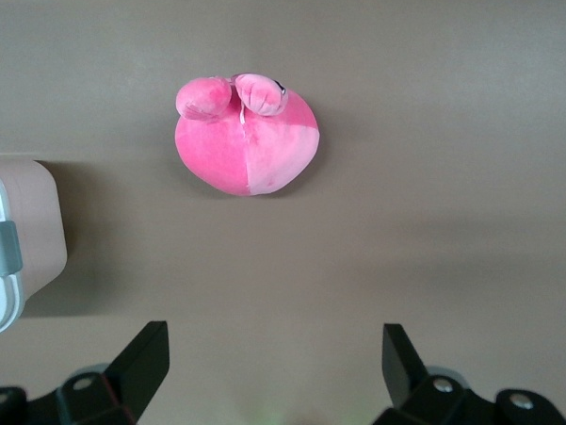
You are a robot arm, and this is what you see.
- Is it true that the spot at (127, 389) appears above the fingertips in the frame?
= No
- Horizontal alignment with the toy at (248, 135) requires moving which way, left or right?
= left
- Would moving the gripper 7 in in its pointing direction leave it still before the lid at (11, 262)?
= Yes
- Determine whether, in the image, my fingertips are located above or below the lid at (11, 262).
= Below
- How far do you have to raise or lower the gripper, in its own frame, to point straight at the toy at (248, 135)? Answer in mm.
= 103 up
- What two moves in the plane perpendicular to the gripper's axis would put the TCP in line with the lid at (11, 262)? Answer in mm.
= 336 to the left, 46 down
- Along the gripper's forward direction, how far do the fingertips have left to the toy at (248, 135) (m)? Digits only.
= 0.257
